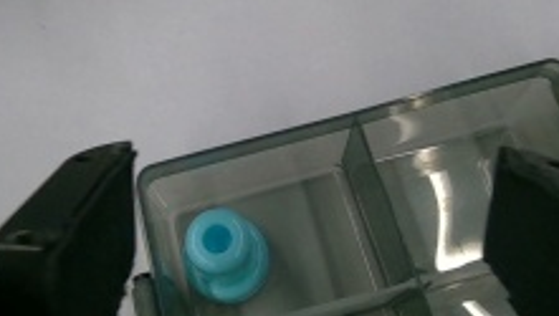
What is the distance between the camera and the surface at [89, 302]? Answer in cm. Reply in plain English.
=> Looks like 7.6 centimetres.
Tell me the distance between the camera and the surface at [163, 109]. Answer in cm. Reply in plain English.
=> It's 20.6 centimetres away.
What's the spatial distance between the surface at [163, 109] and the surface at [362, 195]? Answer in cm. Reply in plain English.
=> It comes to 8.1 centimetres.
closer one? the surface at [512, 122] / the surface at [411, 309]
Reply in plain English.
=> The surface at [411, 309] is closer to the camera.
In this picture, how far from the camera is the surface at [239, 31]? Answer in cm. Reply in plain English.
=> I'd estimate 21.8 centimetres.
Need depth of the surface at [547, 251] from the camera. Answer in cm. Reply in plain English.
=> That's 8.6 centimetres.
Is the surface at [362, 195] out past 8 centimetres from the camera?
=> yes
